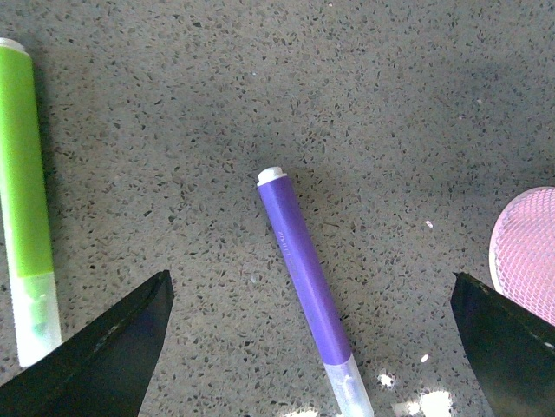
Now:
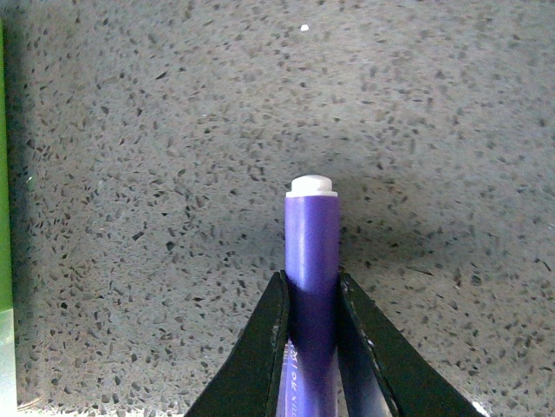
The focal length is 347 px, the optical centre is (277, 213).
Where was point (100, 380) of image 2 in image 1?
hidden
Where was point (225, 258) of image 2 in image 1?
[210, 224]
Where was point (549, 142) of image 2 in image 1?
[397, 146]
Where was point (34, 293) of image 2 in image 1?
[67, 260]
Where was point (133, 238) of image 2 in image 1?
[144, 215]
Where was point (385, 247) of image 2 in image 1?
[311, 211]
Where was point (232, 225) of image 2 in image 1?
[214, 202]
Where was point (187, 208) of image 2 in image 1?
[182, 192]
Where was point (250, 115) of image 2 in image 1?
[221, 130]
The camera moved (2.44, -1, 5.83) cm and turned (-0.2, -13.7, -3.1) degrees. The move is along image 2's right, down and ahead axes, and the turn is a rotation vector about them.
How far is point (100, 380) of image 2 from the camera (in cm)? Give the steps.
Same point in image 1: hidden, so can't triangulate
Depth by eye ≈ 11.0 cm
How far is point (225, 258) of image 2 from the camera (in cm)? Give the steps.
Same point in image 1: (210, 224)
Lens distortion: small
Corrected for the turn = (210, 224) rotated by (0.2, 13.7, 3.1) degrees = (293, 221)
Shift in x = 293 − 225 = 68 px
Pixels from centre = 293 − 277 = 16 px
Depth = (focal length × move right − pixels from centre × move ahead) / shift = (347 × 2.44 − 16 × 5.83) / 68 = (846.68 − 93.28) / 68 = 753.4 / 68 = 11.1 cm
